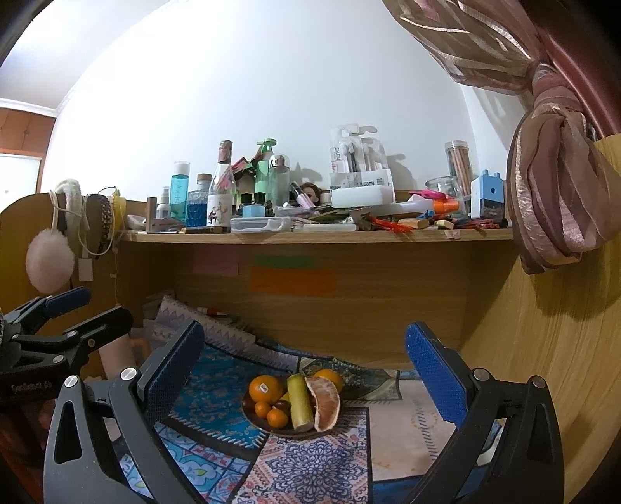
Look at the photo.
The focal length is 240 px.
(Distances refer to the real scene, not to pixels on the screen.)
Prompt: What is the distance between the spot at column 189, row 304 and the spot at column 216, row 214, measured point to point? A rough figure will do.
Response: The 3D distance between the spot at column 189, row 304 and the spot at column 216, row 214 comes to 0.38 m.

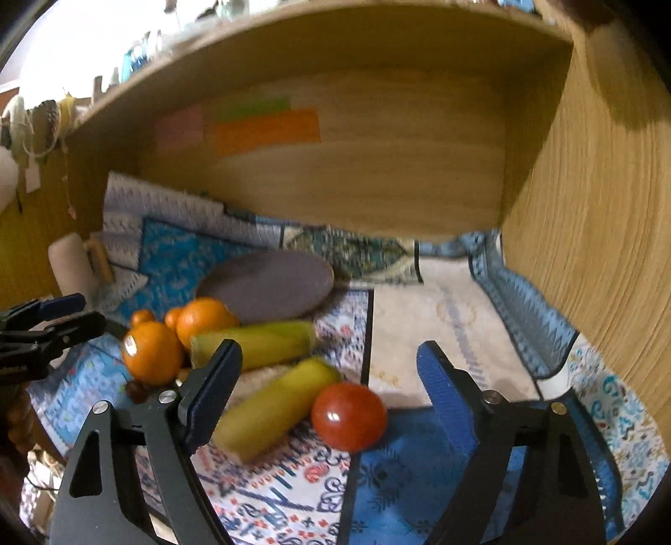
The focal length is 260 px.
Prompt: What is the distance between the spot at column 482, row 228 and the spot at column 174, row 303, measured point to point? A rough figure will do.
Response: The 3D distance between the spot at column 482, row 228 and the spot at column 174, row 303 comes to 0.51 m.

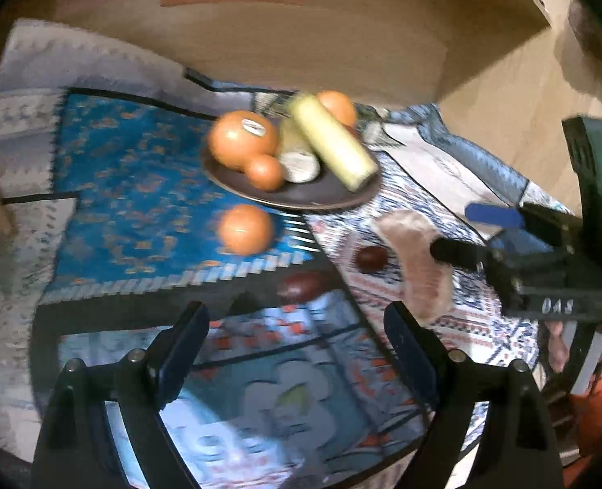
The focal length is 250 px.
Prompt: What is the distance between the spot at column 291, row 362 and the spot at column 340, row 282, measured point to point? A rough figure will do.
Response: The 3D distance between the spot at column 291, row 362 and the spot at column 340, row 282 comes to 0.07 m.

